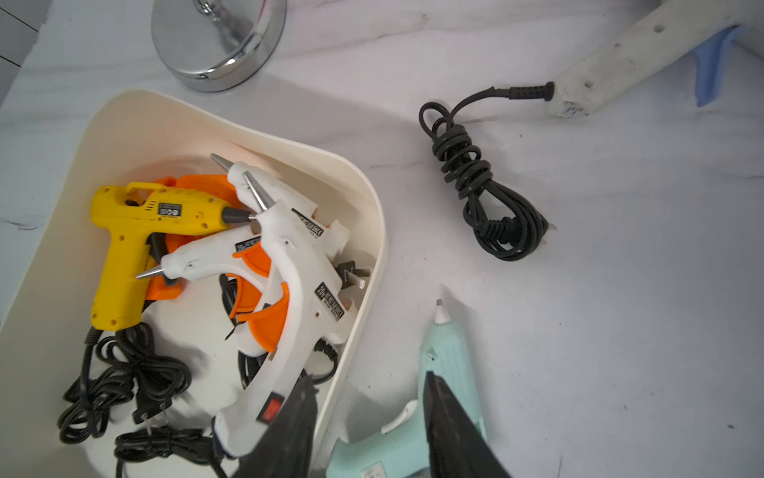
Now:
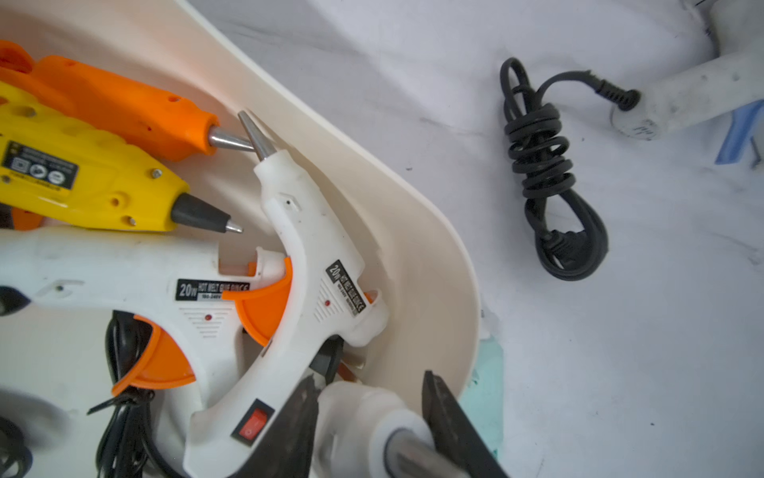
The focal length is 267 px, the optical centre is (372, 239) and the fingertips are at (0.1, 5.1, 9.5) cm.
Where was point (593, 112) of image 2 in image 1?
[526, 111]
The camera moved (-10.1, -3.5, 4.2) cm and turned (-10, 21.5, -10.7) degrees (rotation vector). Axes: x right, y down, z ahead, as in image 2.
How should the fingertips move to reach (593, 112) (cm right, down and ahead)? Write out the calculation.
Match in image 1: (526, 111)
Lens distortion: small
Without the rotation = (526, 111) rotated by (10, -21.5, 10.7) degrees = (442, 94)
Parallax in x = 442 − 593 = -151 px
Pixels from centre = 442 − 372 = 70 px
Depth = (focal length × move right − pixels from centre × move ahead) / parallax = (267 × (-10.1) − 70 × 4.2) / (-151) = (-2696.7 − 294) / (-151) = -2990.7 / (-151) = 19.8 cm
Right of the camera ≈ 16.4 cm
Down from the camera ≈ -8.8 cm
From the fingertips = (right, down, depth) − fingertips = (16.4, -8.8, 19.8) − (0.1, 5.1, 9.5) = (16.3, -13.9, 10.3) cm
Would the fingertips close on that exact spot? no
